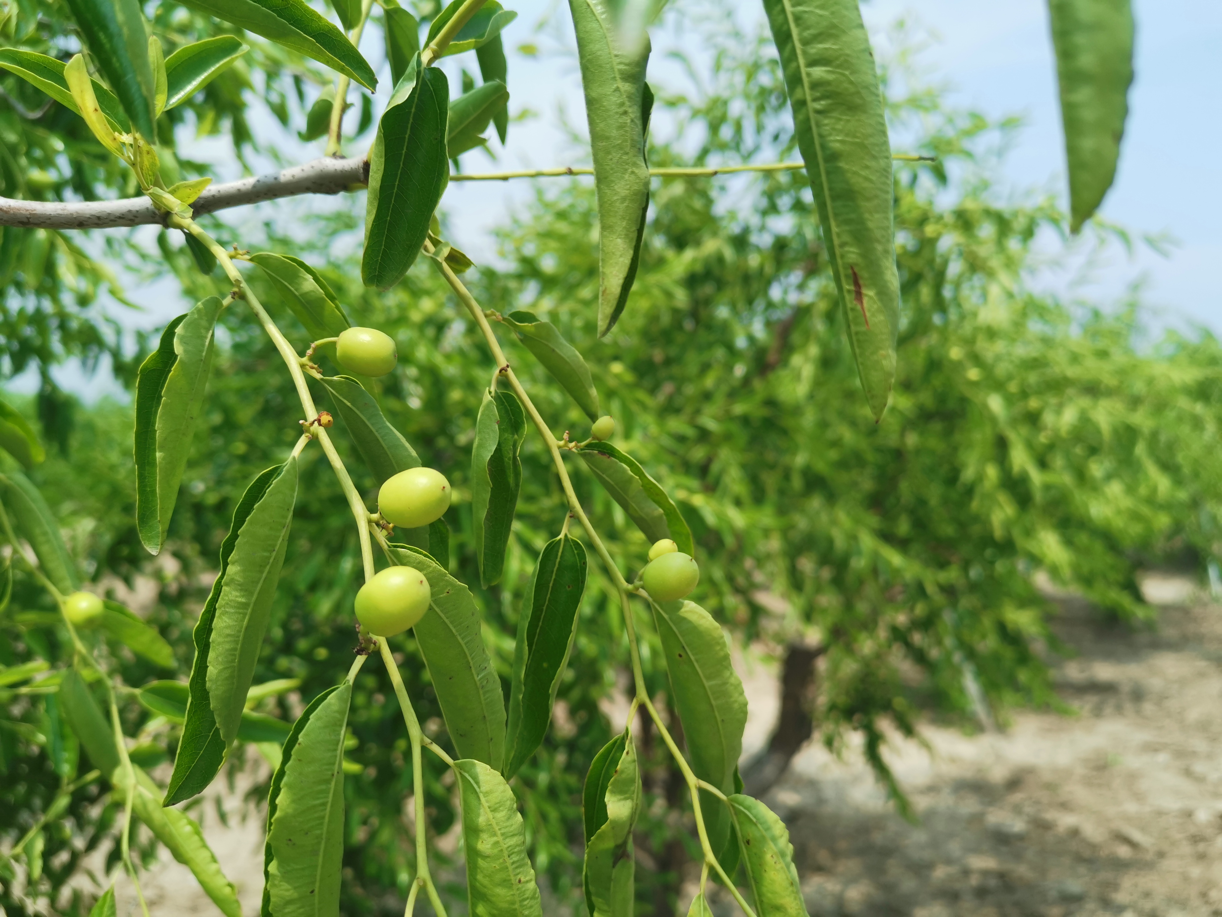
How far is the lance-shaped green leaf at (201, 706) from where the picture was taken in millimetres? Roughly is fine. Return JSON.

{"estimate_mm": 230}

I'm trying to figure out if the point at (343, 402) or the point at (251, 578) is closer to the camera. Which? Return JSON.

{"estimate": "point at (251, 578)"}

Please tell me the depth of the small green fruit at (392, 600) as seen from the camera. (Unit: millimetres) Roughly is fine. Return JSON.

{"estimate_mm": 216}

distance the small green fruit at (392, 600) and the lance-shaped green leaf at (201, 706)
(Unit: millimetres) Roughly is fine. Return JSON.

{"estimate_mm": 45}

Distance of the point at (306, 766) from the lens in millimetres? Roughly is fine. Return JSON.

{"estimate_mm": 220}

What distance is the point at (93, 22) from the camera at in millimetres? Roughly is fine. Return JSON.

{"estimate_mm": 203}

